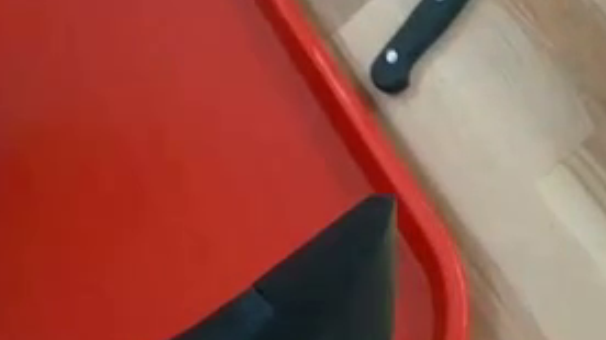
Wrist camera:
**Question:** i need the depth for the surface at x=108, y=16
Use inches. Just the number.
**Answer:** 18.7

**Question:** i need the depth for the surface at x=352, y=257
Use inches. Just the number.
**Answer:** 3.3

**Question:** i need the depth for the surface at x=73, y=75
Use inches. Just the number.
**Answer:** 18.8

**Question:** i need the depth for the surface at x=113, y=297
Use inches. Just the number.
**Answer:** 16.5

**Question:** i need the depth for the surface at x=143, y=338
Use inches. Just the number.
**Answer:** 15.8

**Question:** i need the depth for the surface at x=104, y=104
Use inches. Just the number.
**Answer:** 18.0

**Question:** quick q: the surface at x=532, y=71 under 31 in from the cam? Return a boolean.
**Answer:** True

